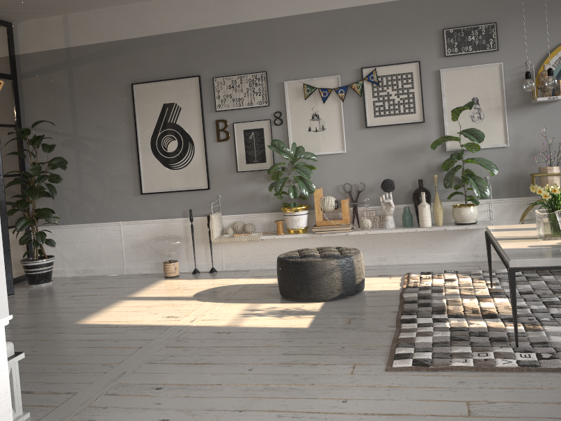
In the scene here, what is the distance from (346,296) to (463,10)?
9.96ft

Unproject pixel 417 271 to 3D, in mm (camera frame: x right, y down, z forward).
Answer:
(1285, 565, 5865)

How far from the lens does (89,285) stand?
21.2ft

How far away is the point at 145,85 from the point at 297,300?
3142 millimetres

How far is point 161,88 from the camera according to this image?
665cm

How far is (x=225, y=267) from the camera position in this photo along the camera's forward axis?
6.70 m

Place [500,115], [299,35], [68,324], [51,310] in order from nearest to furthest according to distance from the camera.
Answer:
[68,324] < [51,310] < [500,115] < [299,35]

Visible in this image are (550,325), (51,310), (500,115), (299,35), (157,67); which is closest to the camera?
(550,325)

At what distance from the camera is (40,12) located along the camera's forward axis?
6658mm

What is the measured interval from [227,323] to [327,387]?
1.50 metres

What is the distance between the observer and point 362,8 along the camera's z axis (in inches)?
239

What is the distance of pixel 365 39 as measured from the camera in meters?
6.11

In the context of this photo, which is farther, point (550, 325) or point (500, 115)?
point (500, 115)

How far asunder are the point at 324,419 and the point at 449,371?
32.4 inches

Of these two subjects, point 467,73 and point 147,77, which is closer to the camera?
point 467,73

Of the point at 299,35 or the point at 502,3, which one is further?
the point at 299,35

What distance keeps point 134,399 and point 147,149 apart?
3.97m

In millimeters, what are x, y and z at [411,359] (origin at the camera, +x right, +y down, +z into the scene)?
(708, 801, 3402)

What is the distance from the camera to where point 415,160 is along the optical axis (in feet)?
20.1

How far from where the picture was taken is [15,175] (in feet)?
23.0

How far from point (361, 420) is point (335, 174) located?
3785 millimetres

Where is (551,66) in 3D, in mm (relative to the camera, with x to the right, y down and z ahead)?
(2529, -1344, 5709)

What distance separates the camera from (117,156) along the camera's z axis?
6880 mm
